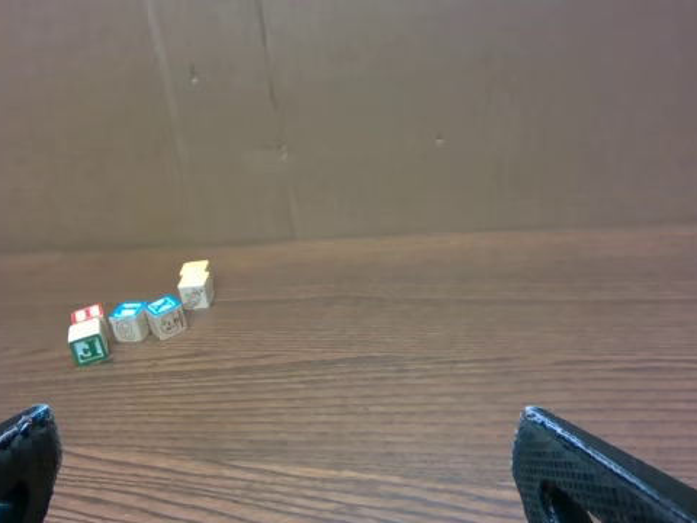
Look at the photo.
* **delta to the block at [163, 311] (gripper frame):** Left: 4.8 inches, then down: 6.7 inches, then forward: 13.1 inches
